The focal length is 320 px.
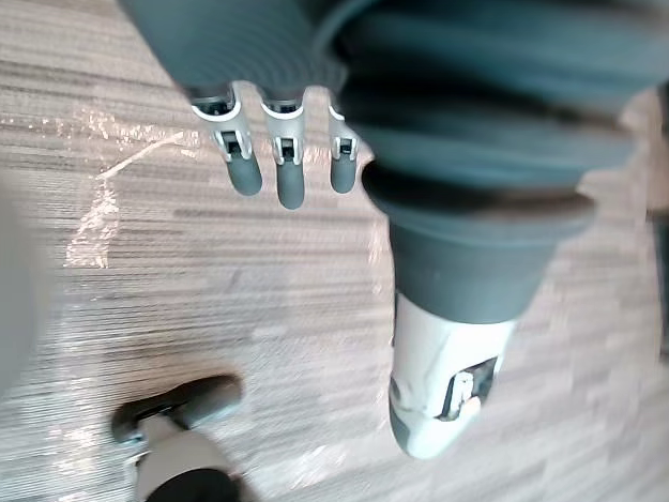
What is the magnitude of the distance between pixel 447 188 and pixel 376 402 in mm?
702

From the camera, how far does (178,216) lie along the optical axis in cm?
54.7

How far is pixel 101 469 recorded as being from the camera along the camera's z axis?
0.490 m

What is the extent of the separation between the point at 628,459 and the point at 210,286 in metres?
1.471

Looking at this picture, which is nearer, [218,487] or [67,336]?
[218,487]

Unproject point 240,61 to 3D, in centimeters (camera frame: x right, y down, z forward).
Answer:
(-2.0, -3.9, 6.9)

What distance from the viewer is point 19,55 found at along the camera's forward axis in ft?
1.566

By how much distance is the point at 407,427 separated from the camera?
97 millimetres

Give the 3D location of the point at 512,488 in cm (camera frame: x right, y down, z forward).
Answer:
(46.6, 62.3, 81.3)

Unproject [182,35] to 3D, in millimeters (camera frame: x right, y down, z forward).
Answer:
(-30, -43, 66)

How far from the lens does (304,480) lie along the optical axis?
601 mm

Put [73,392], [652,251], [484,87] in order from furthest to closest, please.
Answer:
[652,251] > [73,392] > [484,87]

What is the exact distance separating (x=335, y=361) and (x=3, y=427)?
0.502 meters

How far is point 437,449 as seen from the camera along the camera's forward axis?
0.106 metres

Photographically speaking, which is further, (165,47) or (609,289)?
(609,289)

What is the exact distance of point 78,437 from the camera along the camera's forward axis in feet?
1.586

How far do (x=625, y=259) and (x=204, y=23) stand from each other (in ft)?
4.931

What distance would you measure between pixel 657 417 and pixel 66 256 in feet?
6.075

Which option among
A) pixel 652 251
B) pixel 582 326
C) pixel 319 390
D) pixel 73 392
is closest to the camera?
pixel 73 392

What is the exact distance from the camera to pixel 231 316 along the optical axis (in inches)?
22.44

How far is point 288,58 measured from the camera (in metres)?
0.064

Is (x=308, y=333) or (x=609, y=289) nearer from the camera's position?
(x=308, y=333)

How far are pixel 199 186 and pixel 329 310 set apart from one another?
0.326 metres
